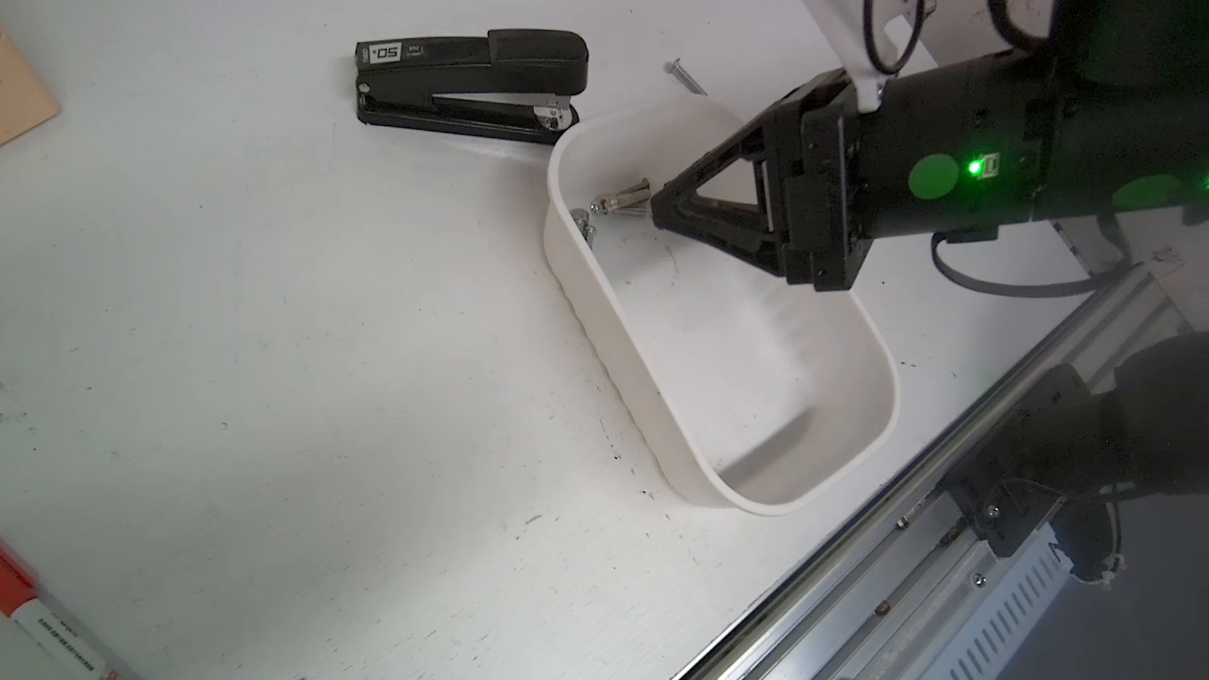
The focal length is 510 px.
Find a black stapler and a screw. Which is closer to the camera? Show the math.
Black stapler: at (495, 86), depth ≈ 33.7 cm
Screw: at (673, 66), depth ≈ 43.1 cm
Comparison: 33.7 < 43.1
Closer: black stapler
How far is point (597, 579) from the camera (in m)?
0.305
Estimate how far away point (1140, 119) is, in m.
0.164
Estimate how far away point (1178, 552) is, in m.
0.459
